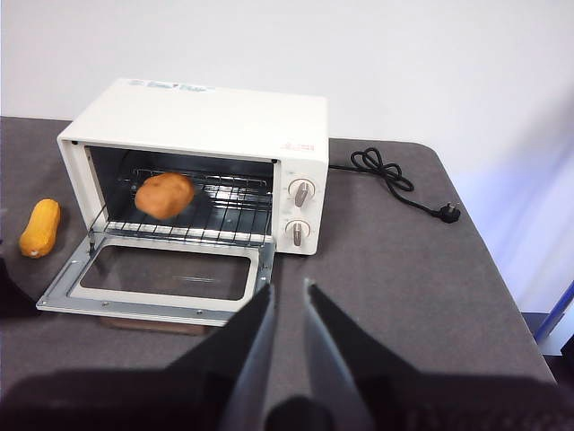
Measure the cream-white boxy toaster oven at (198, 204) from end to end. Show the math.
Actual span ≈ 35.9 cm
Edges: (74, 192), (320, 217)
Span in pixels = √((320 − 74)² + (217 − 192)²) = 247 px
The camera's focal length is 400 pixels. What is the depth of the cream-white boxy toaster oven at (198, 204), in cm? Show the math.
Distance from the camera = focal length × actual span / span in pixels = 400 × 35.9 / 247 = 58.1 cm
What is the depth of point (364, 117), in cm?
99.5
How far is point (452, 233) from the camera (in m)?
0.768
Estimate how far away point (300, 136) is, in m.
0.583
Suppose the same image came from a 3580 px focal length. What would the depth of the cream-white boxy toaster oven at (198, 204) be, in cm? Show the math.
Distance from the camera = focal length × actual span / span in pixels = 3580 × 35.9 / 247 = 520.3 cm
